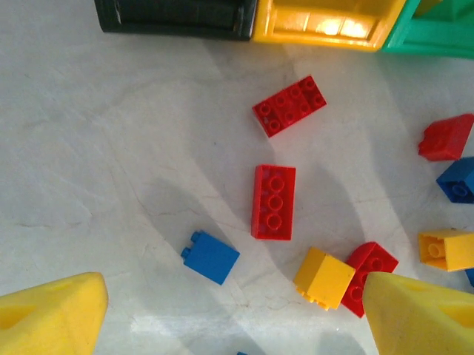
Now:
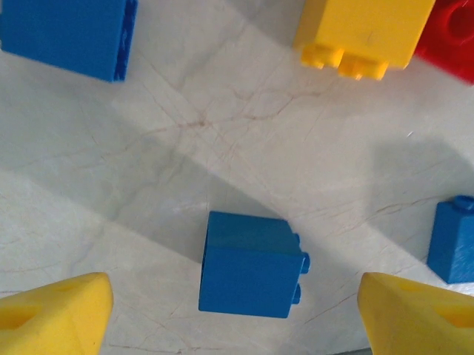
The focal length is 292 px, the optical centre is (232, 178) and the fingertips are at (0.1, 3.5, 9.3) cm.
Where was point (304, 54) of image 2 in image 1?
[297, 289]
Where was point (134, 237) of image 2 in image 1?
out of view
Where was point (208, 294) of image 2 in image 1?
out of view
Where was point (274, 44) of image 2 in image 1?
[285, 278]
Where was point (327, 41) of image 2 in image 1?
[310, 294]
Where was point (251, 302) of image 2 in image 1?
out of view
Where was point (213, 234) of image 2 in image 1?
out of view
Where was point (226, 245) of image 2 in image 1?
out of view
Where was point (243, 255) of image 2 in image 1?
out of view
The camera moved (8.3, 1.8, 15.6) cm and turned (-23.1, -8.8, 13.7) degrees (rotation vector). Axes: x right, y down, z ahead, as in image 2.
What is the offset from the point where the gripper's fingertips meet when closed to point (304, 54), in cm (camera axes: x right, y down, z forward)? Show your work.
Same point in image 1: (297, 289)
Lens distortion: small
Corrected for the turn = (297, 289) rotated by (23.1, 8.8, -13.7) degrees = (352, 146)
Disparity in y = 146 − 54 = 92 px
Pixels from centre = 146 − 178 = -32 px
Depth = (focal length × move down − pixels from centre × move ahead) ÷ disparity = (292 × 1.8 − (-32) × 15.6) ÷ 92 = (525.6 − (-499.2)) ÷ 92 = 1024.8 ÷ 92 = 11.1 cm
Right of the camera = (x − centre x) × depth ÷ focal length = (304 − 232) × 11.1 ÷ 292 = 2.7 cm
Down from the camera = (y − centre y) × depth ÷ focal length = (54 − 178) × 11.1 ÷ 292 = -4.7 cm
Offset = (right, down, depth) − fingertips = (2.7, -4.7, 11.1) − (0.1, 3.5, 9.3) = (2.6, -8.2, 1.8) cm
Is that point where the fingertips would close? no
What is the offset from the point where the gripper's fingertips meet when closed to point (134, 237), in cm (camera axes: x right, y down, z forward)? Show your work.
Same point in image 1: out of view, so can't triangulate
Depth ≈ 14.2 cm
Right of the camera = (x − centre x) × depth ÷ focal length = (134 − 232) × 14.2 ÷ 292 = -4.8 cm
Down from the camera = (y − centre y) × depth ÷ focal length = (237 − 178) × 14.2 ÷ 292 = 2.9 cm
Offset = (right, down, depth) − fingertips = (-4.8, 2.9, 14.2) − (0.1, 3.5, 9.3) = (-4.9, -0.6, 4.9) cm
Is that point where the fingertips would close? no
